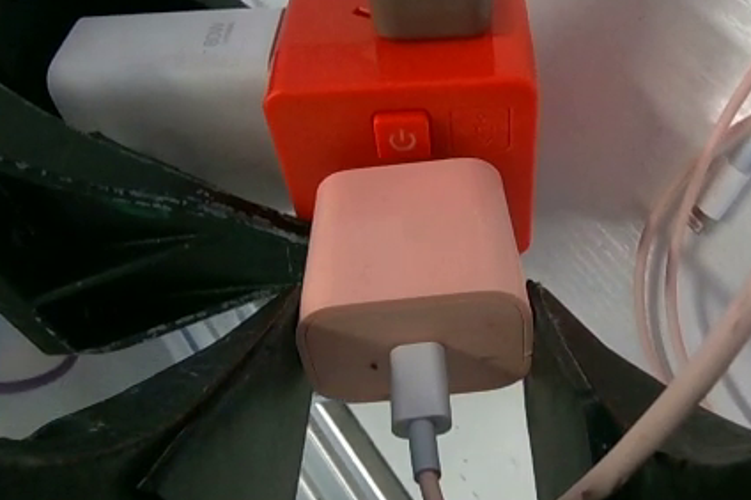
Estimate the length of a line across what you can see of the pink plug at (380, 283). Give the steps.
True span ≈ 4.0 cm
Opposite edges: (301, 292), (522, 269)
Span in pixels = √((522 − 301)² + (292 − 269)²) = 222 px
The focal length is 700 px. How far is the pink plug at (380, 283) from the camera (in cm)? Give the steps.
Depth = focal length × true span / span in pixels = 700 × 4.0 / 222 = 12.6 cm
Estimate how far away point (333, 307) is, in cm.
11.9
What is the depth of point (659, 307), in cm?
20.0
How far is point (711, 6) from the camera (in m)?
0.176
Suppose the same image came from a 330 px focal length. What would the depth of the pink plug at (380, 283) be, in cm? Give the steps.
Depth = focal length × true span / span in pixels = 330 × 4.0 / 222 = 5.9 cm
